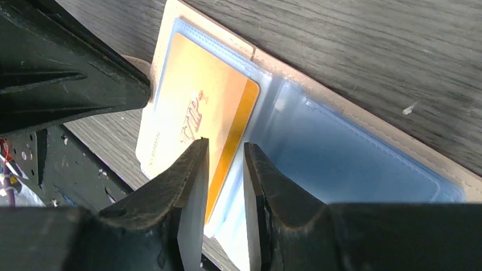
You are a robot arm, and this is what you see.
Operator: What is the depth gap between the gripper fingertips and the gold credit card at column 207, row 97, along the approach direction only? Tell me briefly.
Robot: About 2.7 centimetres, forward only.
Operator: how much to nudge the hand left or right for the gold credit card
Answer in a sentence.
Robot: I'd say 0.8 centimetres to the left.
